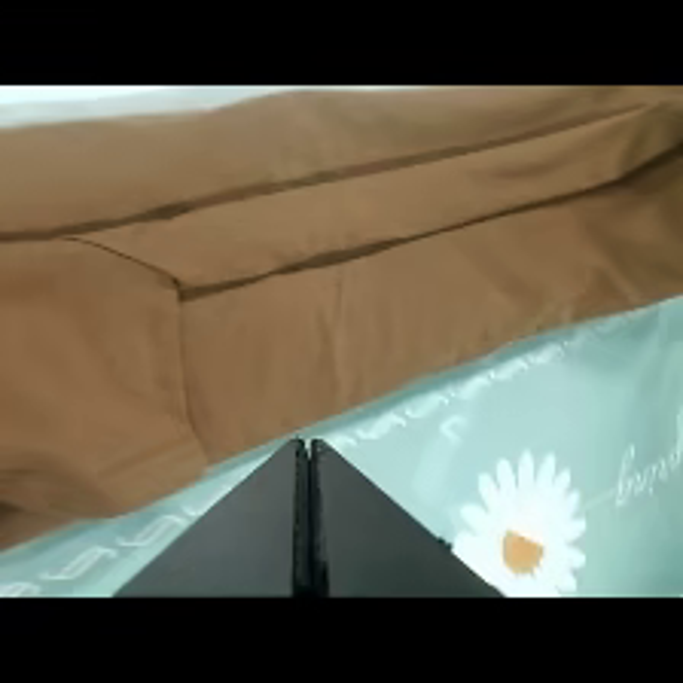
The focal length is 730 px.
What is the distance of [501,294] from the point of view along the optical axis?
1.489 feet

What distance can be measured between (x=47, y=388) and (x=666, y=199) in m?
0.45

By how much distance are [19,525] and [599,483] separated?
374 mm

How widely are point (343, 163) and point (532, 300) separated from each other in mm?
158

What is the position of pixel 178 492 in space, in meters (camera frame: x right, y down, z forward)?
(-0.067, 0.066, 0.350)

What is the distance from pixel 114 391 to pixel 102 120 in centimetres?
12.3

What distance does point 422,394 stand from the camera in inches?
16.67

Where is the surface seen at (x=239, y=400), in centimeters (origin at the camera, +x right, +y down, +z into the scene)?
(-3.9, 2.4, 36.5)

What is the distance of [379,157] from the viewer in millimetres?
408

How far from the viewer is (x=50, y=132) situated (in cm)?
31.9

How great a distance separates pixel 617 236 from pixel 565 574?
23.4cm

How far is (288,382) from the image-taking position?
0.38m

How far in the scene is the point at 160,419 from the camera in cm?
34.4

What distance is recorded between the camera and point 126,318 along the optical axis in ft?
1.10

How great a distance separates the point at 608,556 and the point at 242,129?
14.90 inches

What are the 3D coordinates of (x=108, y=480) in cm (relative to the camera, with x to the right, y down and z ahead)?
(-9.5, 5.8, 33.2)

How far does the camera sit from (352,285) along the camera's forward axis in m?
0.40

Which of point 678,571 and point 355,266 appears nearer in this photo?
point 355,266

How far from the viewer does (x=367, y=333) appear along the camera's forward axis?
0.40 m

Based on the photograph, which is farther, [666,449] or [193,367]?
[666,449]

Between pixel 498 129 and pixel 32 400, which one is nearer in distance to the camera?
pixel 32 400
